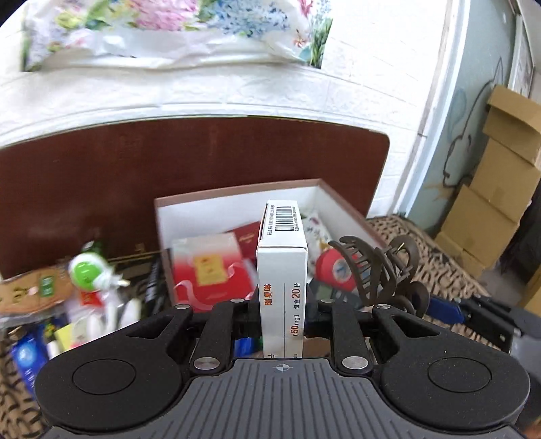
### Please report the distance between the lens and the point at (358, 85). Measure in millimetres. Tell me briefly.
Looks like 456 mm.

### Work out whether the point at (110, 65) or the point at (400, 143) is the more distant one. Tell me briefly.
Probably the point at (400, 143).

### The point at (110, 65) to the point at (400, 143), how far (millimetres)? Answer in a sentence.
They're about 712 mm apart.

### does the point at (211, 51) sit closer to the lens than the point at (322, 382) does
(yes/no)
No

### Is it the point at (218, 318) or the point at (81, 119) that's farther from the camera? Answer in a sentence.
The point at (81, 119) is farther.

